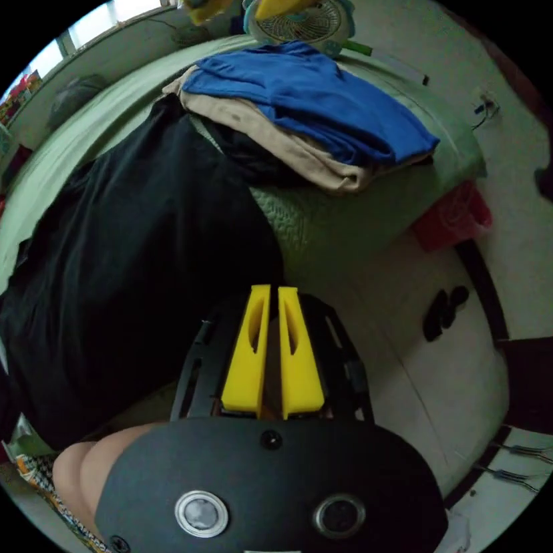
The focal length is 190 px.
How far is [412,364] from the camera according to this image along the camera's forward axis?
2.031 feet

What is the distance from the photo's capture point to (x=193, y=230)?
152mm

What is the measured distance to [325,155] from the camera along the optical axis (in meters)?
0.132

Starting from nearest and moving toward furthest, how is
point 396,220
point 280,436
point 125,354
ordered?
1. point 280,436
2. point 125,354
3. point 396,220

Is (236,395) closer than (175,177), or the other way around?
(236,395)

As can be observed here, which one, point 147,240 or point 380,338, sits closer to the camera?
point 147,240

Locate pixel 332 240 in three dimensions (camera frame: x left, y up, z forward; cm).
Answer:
(-5.9, 3.9, 19.4)

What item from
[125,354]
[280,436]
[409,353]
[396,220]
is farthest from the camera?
[409,353]

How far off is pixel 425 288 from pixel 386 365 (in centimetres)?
40.7

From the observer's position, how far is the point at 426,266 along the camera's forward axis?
731 mm

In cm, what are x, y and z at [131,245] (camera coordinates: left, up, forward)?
(13.9, 3.4, 14.8)

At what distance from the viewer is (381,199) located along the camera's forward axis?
20.4 cm

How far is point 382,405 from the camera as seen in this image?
56.8cm

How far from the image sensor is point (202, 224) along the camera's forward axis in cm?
15.3

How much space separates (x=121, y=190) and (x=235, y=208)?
0.519 ft

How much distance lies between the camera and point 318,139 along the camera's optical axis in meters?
0.129

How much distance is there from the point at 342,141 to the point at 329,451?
182 millimetres

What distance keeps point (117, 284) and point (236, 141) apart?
0.602ft

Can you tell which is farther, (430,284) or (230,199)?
(430,284)

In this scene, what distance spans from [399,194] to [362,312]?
1.767 feet

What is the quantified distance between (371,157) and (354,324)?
64.0 cm

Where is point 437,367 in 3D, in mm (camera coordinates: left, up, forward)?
(-768, -406, 619)

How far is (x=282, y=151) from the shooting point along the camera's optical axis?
0.452 feet
